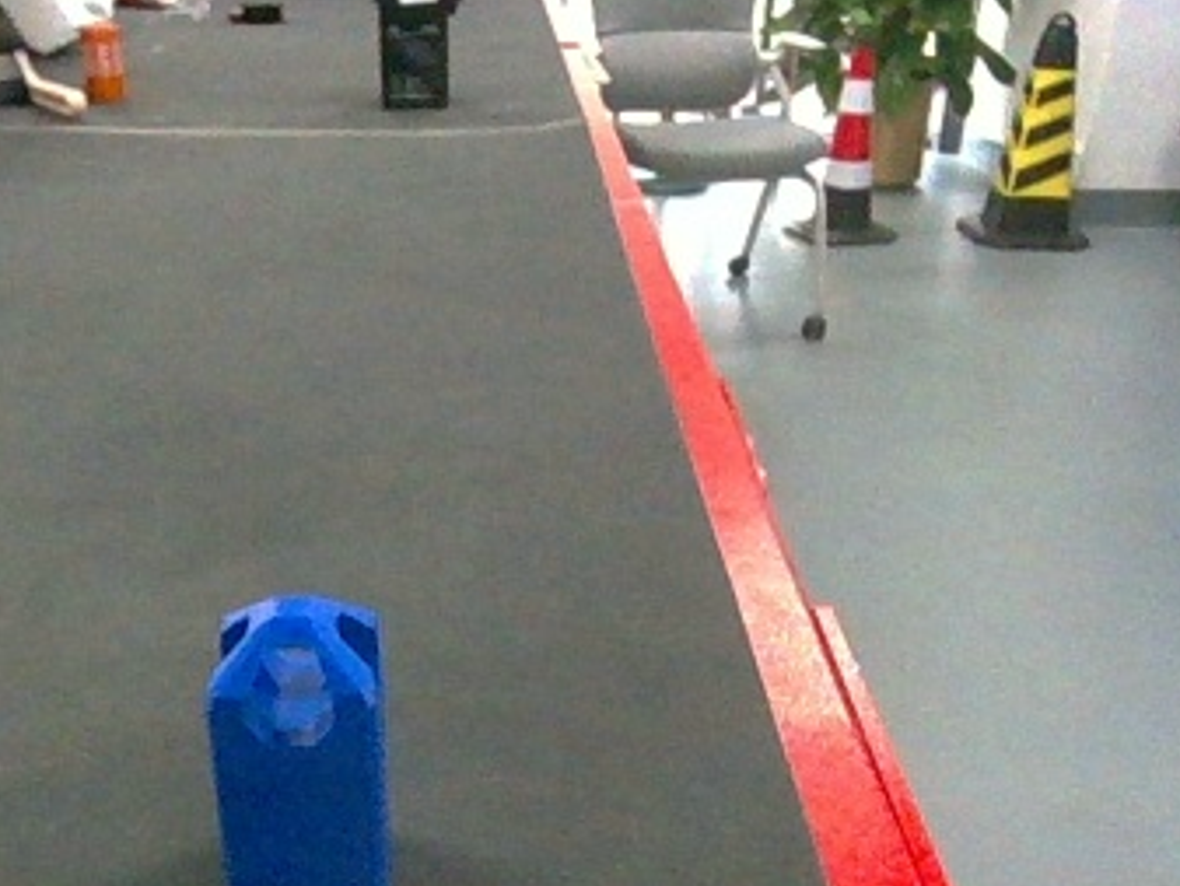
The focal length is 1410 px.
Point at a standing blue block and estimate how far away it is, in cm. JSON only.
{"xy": [302, 768], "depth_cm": 37.9}
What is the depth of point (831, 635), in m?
0.57
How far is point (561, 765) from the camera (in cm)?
48.3
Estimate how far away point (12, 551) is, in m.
0.63
